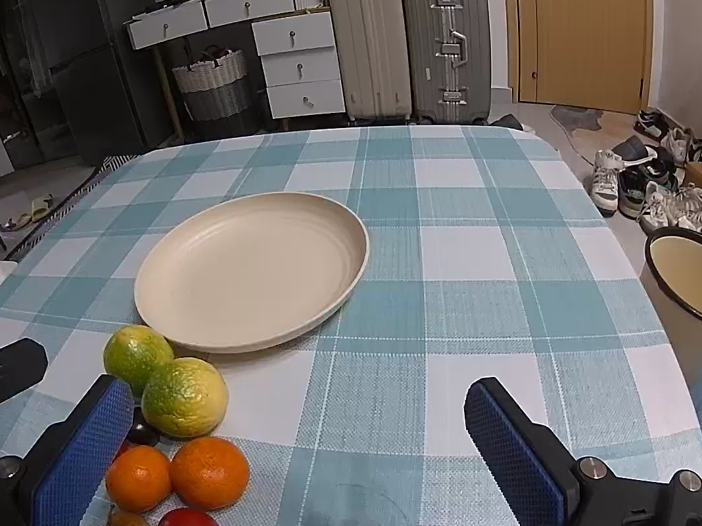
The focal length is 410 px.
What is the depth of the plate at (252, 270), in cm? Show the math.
True span ≈ 19.9 cm
Edges: (135, 304), (368, 241)
Apparent span = √((368 - 135)² + (304 - 241)²) = 241 px
Depth = focal length · true span / apparent span = 410 · 19.9 / 241 = 33.9 cm
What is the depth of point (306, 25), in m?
1.801
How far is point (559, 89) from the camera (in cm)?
214.7
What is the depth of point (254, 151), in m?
0.597
